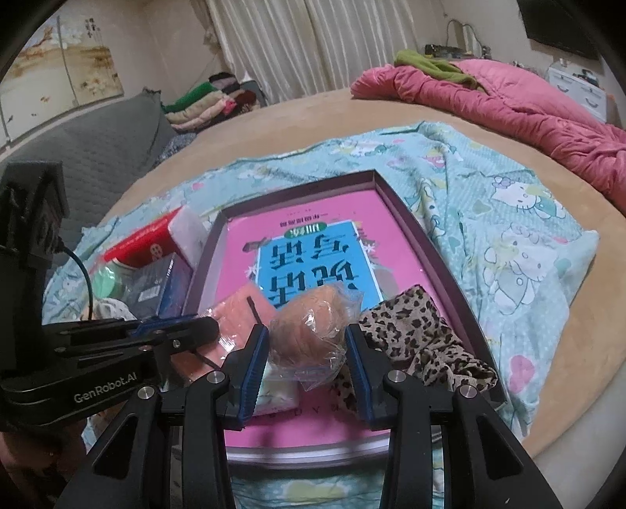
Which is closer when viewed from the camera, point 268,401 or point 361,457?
point 361,457

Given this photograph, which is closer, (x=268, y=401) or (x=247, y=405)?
(x=247, y=405)

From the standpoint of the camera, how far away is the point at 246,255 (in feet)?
0.91

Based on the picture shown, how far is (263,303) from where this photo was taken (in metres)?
0.19

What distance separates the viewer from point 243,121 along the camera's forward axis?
115.8cm

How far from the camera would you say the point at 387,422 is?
64mm

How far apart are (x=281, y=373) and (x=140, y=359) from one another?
0.241 feet

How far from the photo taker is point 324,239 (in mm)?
264

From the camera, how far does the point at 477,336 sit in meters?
0.12

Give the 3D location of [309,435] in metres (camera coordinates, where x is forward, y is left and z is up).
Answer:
(0.132, -0.001, -0.110)

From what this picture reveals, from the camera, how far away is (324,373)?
0.361ft

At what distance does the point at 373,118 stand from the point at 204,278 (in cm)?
65.2

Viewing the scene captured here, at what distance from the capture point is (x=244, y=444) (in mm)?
132

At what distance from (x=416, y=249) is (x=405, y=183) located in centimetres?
14.3

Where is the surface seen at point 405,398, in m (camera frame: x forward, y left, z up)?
(0.064, -0.031, -0.041)

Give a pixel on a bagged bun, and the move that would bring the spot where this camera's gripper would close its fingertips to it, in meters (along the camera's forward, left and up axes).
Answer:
(309, 325), offset (-0.022, 0.001, 0.011)

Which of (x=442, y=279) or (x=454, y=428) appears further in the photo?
(x=442, y=279)

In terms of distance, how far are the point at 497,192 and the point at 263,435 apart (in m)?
0.38
